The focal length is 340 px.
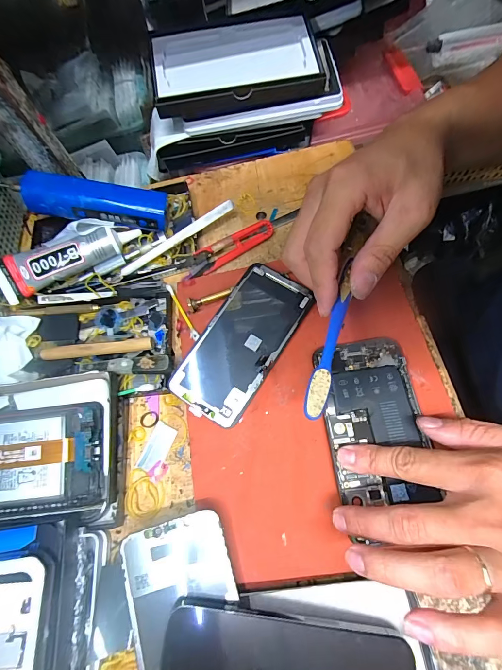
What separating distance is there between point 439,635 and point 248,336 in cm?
21.3

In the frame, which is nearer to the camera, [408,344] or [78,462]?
[78,462]

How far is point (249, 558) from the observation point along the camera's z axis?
0.763 ft

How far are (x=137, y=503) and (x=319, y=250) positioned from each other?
0.757 ft

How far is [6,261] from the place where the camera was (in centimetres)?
31.5

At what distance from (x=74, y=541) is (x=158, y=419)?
99 mm

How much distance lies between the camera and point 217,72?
1.210ft

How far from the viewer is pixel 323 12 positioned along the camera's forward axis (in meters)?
0.38

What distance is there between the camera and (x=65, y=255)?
1.054 feet

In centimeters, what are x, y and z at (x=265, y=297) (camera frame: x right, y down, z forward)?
(1.3, -3.3, 30.3)

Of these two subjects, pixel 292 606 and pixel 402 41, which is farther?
pixel 402 41

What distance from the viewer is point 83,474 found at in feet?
0.81

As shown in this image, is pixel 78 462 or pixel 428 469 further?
pixel 78 462

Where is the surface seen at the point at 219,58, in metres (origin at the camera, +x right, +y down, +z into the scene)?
(-0.034, -0.292, 0.356)

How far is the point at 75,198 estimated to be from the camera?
1.041ft

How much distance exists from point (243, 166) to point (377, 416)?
0.995 feet

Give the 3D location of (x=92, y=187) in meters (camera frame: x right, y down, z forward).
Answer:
(-0.152, -0.141, 0.324)

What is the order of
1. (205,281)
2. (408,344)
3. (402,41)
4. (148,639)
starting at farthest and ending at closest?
(402,41) > (205,281) > (408,344) > (148,639)

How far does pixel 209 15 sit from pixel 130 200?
306mm

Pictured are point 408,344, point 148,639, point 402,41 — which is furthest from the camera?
point 402,41

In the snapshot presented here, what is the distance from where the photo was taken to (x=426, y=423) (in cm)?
23.4

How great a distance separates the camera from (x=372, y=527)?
195mm

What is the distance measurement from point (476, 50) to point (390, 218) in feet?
1.62
